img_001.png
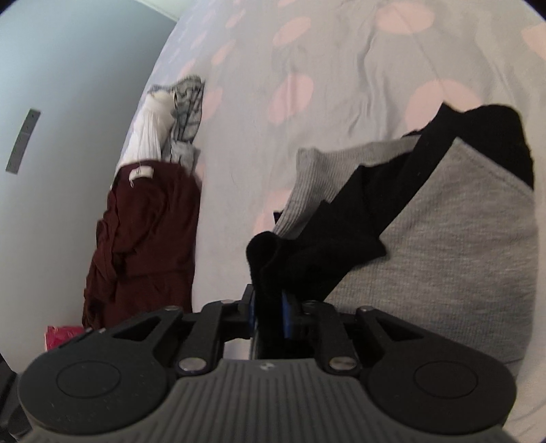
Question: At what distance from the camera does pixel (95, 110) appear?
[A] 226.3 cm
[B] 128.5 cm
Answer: B

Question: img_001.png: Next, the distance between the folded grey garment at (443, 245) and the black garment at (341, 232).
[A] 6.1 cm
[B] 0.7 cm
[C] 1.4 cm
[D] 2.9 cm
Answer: A

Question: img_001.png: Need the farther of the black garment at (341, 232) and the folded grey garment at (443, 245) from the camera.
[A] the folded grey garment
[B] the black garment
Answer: B

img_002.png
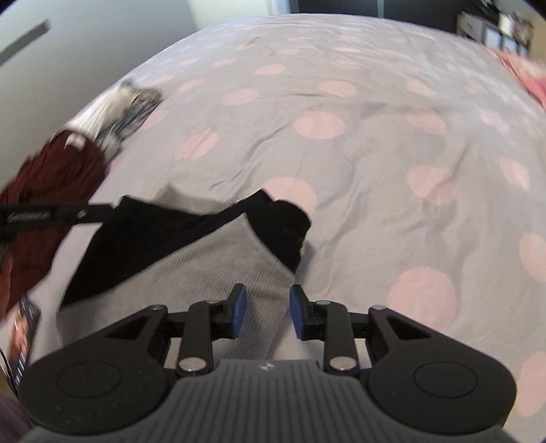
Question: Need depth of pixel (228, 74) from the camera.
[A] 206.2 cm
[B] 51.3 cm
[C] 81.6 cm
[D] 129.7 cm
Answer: B

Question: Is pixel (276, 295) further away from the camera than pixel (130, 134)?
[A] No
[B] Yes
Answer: A

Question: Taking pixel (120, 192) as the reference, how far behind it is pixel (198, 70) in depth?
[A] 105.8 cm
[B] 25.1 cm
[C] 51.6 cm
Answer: B

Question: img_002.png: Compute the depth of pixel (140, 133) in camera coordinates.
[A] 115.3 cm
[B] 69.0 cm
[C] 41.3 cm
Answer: C

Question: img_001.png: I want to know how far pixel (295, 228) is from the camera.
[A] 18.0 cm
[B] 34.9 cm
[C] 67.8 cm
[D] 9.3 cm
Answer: A

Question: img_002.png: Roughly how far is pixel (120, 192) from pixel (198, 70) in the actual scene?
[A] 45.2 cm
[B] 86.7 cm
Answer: A

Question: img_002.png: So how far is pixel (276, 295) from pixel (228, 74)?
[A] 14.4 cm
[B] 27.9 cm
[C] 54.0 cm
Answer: C

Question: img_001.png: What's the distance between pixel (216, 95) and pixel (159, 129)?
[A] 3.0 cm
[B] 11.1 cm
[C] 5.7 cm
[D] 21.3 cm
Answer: B

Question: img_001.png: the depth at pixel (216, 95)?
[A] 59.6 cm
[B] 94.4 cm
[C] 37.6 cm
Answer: C

